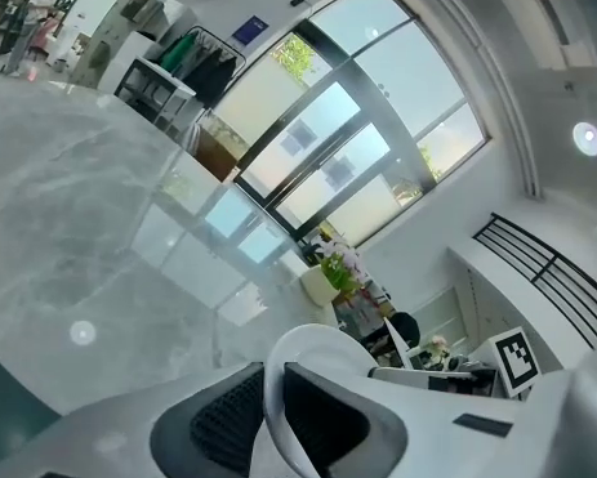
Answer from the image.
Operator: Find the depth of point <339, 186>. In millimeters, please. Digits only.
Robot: 3327
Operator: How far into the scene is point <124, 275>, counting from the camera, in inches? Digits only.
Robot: 6.9
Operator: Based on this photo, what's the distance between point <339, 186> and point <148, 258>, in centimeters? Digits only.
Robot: 336.3
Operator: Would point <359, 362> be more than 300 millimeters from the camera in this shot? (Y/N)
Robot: N
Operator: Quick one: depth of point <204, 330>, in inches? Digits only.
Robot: 8.7
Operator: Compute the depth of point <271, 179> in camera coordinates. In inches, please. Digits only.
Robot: 126.5
